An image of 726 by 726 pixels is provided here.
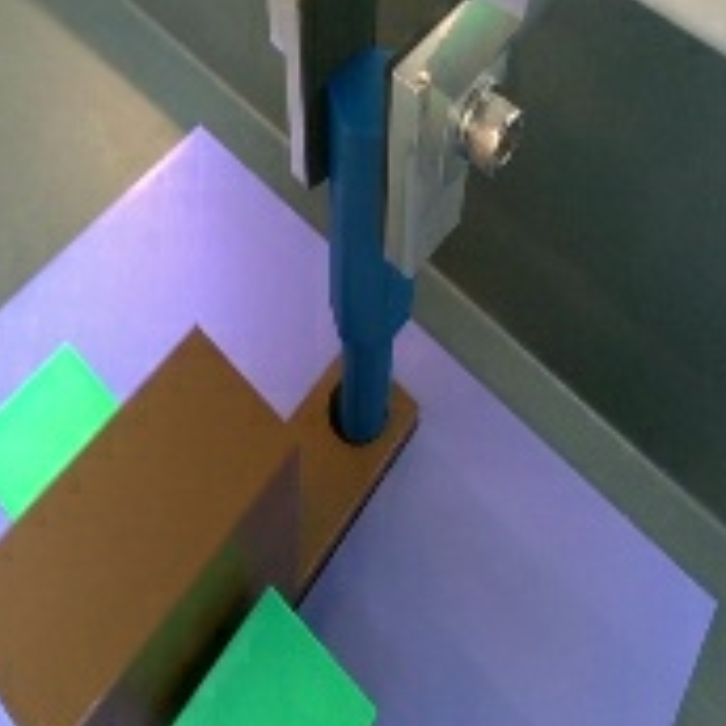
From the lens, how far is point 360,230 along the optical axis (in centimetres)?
14.9

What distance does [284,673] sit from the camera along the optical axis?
0.447 feet

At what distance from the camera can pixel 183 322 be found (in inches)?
9.11

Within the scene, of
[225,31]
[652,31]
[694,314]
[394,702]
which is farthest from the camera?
[225,31]

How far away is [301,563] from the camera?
194 mm

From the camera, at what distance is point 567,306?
288 mm

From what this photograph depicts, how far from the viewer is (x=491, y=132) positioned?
0.359 ft

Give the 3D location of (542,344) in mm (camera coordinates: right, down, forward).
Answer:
(81, -7, 301)

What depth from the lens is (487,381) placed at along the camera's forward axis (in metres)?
0.299

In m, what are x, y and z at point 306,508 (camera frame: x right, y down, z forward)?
(-0.017, 0.033, 0.200)

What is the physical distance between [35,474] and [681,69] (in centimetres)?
22.5

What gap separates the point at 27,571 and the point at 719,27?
0.390ft

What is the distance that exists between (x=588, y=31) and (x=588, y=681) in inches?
6.67

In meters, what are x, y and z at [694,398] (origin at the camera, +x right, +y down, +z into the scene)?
(0.133, 0.011, 0.270)

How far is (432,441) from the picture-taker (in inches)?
8.77

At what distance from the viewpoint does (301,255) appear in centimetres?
24.9

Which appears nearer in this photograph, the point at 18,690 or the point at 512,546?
the point at 18,690

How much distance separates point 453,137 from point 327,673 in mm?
84

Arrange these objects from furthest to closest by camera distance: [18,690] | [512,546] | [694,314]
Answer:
[694,314]
[512,546]
[18,690]

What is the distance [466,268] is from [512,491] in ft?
0.372

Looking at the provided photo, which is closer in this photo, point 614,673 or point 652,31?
point 614,673

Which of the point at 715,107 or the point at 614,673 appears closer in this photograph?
the point at 614,673

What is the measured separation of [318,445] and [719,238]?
158 millimetres
